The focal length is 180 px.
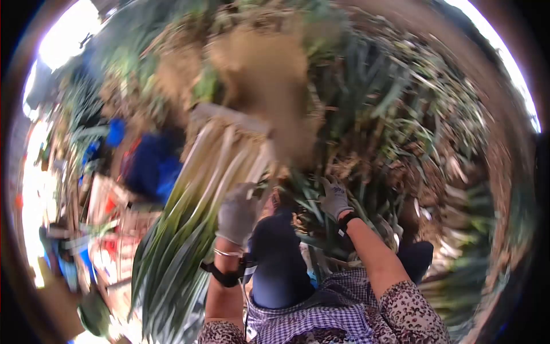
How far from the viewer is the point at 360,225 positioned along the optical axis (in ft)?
1.21

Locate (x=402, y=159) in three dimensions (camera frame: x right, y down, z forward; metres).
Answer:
(0.664, -0.080, 0.780)

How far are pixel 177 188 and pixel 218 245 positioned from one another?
32.2 cm

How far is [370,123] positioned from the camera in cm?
70.8

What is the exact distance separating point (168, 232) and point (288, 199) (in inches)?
19.61

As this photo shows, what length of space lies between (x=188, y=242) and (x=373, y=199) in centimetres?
73.8

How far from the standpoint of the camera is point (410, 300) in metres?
0.16

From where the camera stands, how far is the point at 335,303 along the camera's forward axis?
1.096 feet

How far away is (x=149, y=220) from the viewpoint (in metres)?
0.65

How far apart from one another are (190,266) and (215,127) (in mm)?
450

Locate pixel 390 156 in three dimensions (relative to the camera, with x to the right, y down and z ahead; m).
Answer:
(0.548, -0.085, 0.741)

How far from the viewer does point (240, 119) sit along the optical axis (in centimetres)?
54.0

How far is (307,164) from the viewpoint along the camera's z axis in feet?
2.24

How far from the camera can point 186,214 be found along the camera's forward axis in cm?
52.2

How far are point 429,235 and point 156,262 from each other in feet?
4.27

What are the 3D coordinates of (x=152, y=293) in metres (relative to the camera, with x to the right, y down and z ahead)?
(-0.382, 0.359, 0.331)

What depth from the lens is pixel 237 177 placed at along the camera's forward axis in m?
0.55
